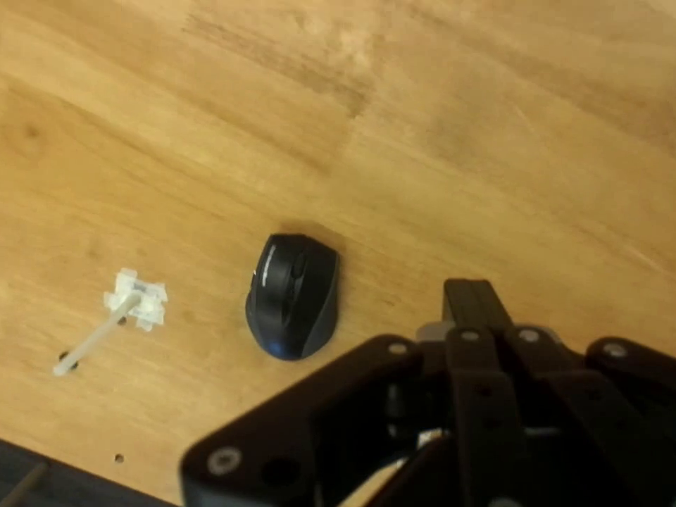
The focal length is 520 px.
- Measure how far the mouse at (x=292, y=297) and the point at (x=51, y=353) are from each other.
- Approximately 0.22 meters.
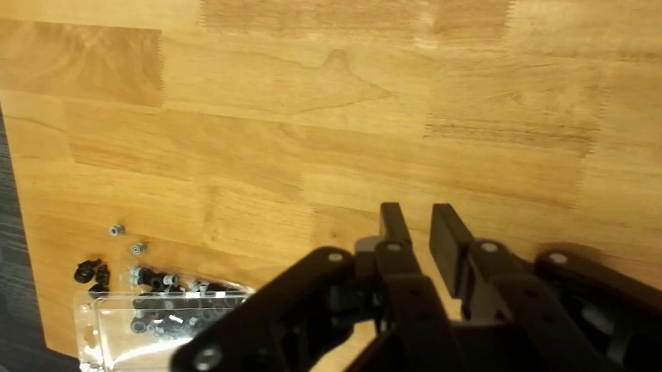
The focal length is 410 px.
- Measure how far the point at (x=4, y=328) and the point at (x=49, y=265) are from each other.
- Approximately 2.00 meters.
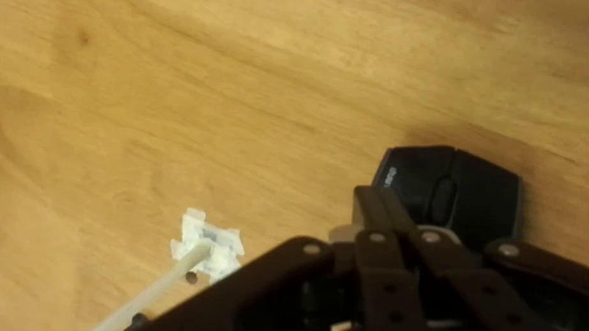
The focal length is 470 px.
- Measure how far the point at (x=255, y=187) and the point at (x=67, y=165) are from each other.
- Approximately 0.14 meters.
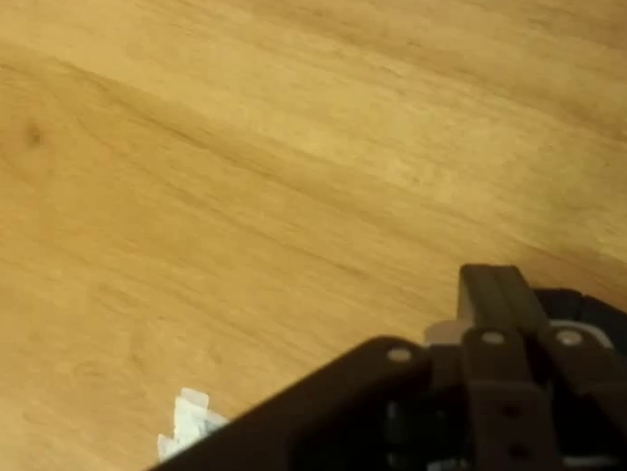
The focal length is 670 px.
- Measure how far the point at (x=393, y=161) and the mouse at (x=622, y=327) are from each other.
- Approximately 0.08 meters.
